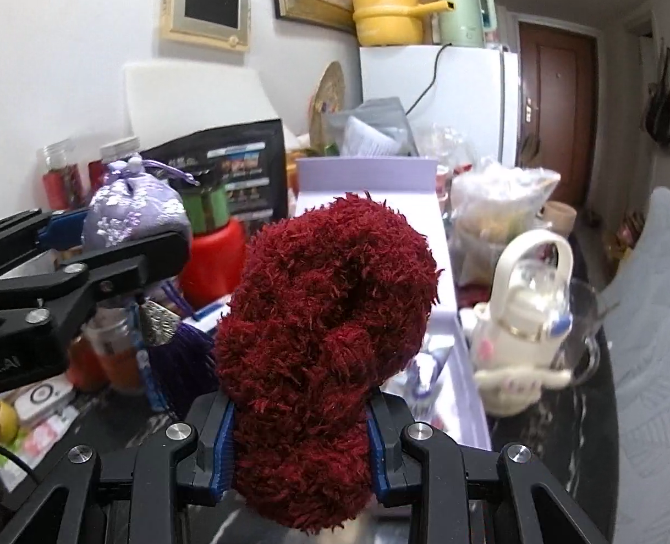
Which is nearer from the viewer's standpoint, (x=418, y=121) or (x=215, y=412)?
(x=215, y=412)

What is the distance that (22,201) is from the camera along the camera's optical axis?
0.32m

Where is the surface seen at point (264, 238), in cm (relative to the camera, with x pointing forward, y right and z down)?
(9.8, -2.1, -1.0)

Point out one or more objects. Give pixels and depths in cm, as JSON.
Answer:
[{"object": "white kettle-shaped toy", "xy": [524, 320], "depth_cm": 26.6}]

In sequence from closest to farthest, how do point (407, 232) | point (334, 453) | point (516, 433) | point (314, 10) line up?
point (334, 453) < point (407, 232) < point (516, 433) < point (314, 10)

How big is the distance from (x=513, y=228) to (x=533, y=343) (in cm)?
27.5

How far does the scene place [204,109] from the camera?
566 mm

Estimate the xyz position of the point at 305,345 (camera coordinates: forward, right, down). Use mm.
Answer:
(83, -7, 18)

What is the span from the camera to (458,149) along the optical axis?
2.394ft

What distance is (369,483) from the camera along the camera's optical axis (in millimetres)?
75

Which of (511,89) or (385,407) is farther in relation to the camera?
(511,89)

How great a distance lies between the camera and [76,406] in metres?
0.33

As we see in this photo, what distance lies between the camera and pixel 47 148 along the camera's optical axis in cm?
30.6

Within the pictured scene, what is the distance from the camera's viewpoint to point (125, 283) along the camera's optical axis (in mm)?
102

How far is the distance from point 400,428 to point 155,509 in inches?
2.41

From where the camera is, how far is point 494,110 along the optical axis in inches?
33.73

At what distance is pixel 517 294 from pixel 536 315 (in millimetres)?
26

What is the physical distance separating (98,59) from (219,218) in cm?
35.8
